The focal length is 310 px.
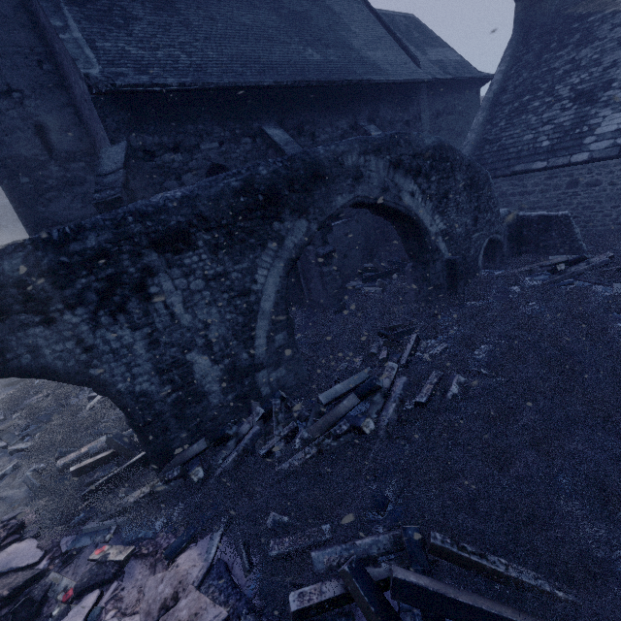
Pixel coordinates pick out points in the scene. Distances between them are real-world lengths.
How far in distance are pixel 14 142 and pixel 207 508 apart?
33.3 feet

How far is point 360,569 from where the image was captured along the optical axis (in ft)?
10.3

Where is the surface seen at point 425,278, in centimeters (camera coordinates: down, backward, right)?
(-88, -862, 319)

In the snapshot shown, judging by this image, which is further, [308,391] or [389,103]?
[389,103]

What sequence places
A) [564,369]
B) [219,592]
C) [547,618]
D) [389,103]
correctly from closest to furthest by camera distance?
[547,618] → [219,592] → [564,369] → [389,103]

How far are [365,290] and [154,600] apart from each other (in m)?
9.30

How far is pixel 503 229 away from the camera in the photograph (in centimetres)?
1015

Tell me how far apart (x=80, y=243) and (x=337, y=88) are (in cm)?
1061

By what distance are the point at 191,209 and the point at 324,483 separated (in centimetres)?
463

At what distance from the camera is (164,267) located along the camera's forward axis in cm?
480

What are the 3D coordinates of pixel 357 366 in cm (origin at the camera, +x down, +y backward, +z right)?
(124, -690, 105)

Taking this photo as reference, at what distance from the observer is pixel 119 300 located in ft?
14.9

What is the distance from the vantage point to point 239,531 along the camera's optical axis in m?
4.20

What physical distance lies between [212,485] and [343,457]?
80.4 inches

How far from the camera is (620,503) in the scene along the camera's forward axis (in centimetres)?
355

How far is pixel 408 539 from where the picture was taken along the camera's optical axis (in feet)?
11.0

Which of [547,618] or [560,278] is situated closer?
[547,618]

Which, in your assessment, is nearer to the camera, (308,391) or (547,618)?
(547,618)

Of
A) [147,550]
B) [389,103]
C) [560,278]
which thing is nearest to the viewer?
[147,550]

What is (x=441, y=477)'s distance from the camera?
161 inches

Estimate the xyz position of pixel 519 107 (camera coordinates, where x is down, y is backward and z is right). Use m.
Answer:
(-8.40, -12.84, 8.64)

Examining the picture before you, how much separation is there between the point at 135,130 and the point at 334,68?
7506mm

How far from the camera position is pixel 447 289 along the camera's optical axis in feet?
29.4
